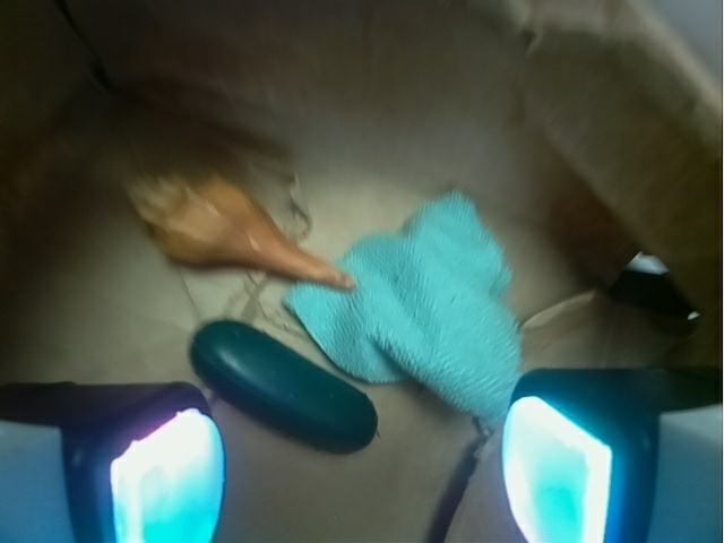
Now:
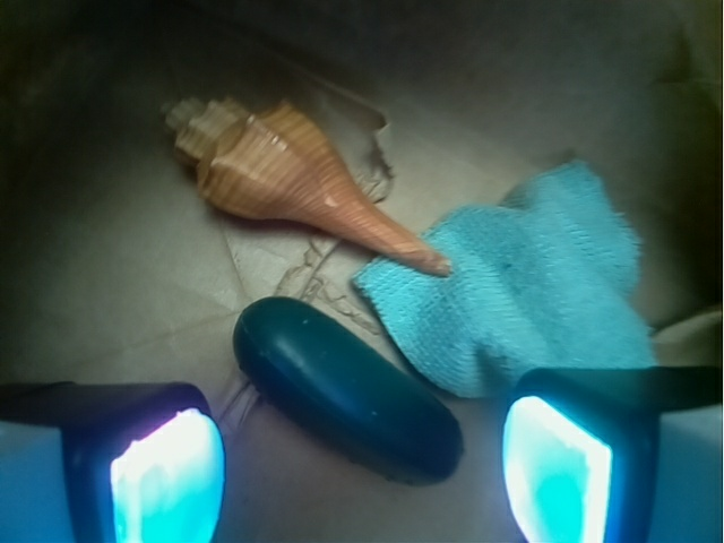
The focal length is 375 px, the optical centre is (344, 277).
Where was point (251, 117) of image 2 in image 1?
[189, 190]
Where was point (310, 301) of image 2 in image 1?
[249, 319]
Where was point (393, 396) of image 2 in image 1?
[309, 383]
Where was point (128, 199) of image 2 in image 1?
[106, 254]
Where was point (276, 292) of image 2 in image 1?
[223, 315]
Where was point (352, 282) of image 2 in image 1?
[282, 302]
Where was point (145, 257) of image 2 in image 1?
[121, 297]
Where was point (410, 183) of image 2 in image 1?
[326, 220]
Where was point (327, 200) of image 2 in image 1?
[252, 243]
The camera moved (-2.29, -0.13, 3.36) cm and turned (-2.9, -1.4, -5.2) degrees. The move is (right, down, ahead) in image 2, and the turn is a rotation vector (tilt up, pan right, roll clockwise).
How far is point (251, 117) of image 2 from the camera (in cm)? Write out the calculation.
Same point in image 1: (189, 190)
Lens distortion: small
Corrected for the turn = (189, 190) rotated by (2.9, 1.4, 5.2) degrees = (207, 157)
Disparity in x = 207 − 251 = -44 px
Pixels from centre = 207 − 344 = -137 px
Depth = (focal length × move right − pixels from centre × move ahead) / disparity = (375 × (-2.29) − (-137) × 3.36) / (-44) = (-858.75 − (-460.32)) / (-44) = -398.43 / (-44) = 9.1 cm
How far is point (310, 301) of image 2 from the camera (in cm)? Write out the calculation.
Same point in image 1: (249, 319)
Lens distortion: small
Corrected for the turn = (249, 319) rotated by (2.9, 1.4, 5.2) degrees = (257, 291)
Disparity in x = 257 − 310 = -53 px
Pixels from centre = 257 − 344 = -87 px
Depth = (focal length × move right − pixels from centre × move ahead) / disparity = (375 × (-2.29) − (-87) × 3.36) / (-53) = (-858.75 − (-292.32)) / (-53) = -566.43 / (-53) = 10.7 cm
